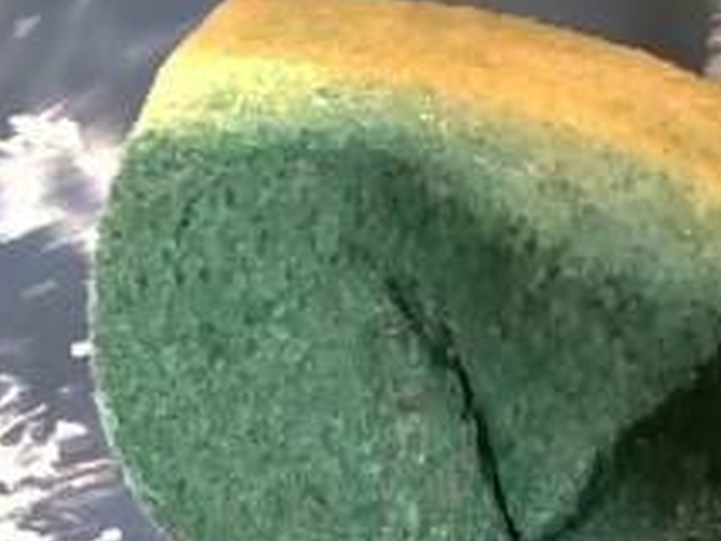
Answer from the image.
Q1. How far is the point at (45,194) from me, looking through this camera? Round it.
A1. 21 cm

Q2. Quick one: the point at (103,153) nearer the lens than the point at (465,437)? Answer yes or no.
A2. no

Q3. So how far away from us is the point at (600,339) in this picture? Round it.
A3. 7 cm

Q4. Find the depth of the point at (1,495). Round it.
A4. 22 cm

Q5. What distance separates the point at (1,495) from the point at (103,153)? Round it.
A5. 7 cm

Q6. What distance separates the point at (316,28) from the camera? Round it.
A6. 9 cm

Q7. Give me the depth of the point at (641,360). Round it.
A7. 7 cm

